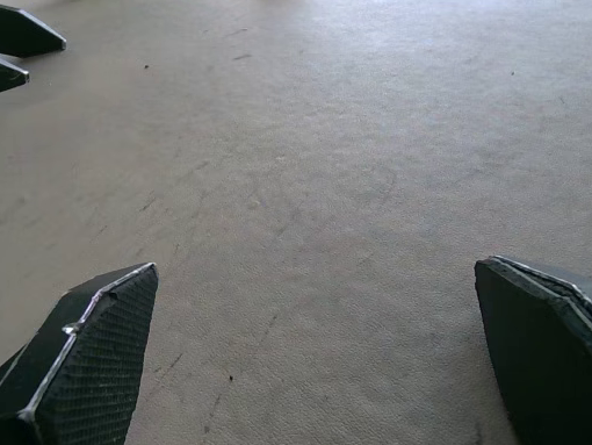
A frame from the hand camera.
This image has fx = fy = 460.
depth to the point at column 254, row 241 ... 5.2 in.
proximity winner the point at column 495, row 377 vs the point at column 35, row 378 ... The point at column 35, row 378.
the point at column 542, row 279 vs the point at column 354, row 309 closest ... The point at column 542, row 279.
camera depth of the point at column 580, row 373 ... 2.6 in.
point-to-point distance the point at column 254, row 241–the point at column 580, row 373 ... 3.4 in.
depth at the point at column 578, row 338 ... 2.6 in.
